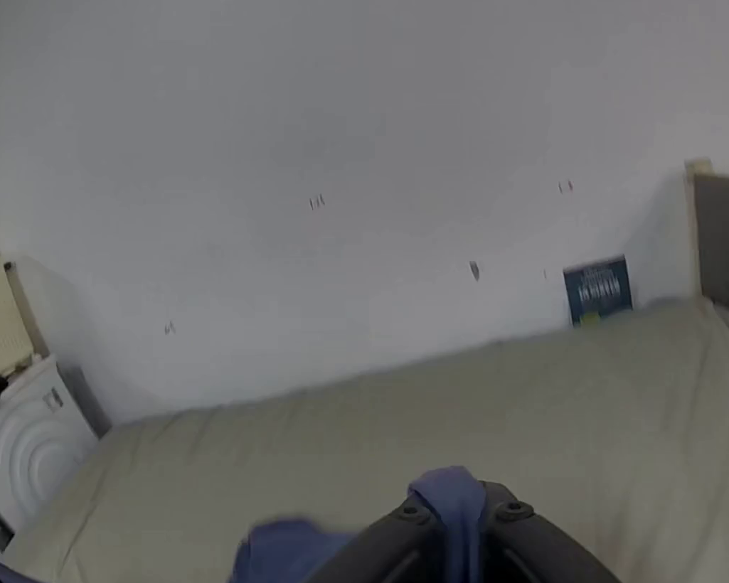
Operator: How far off is the surface at (335, 525) from whoever took this picture in cm?
Robot: 55.7
Operator: I'd like the distance from the camera to the surface at (360, 505). I need it in cm.
Robot: 58.2
Operator: How far is the surface at (316, 500) from me, looking through this camera in cm?
Robot: 63.0
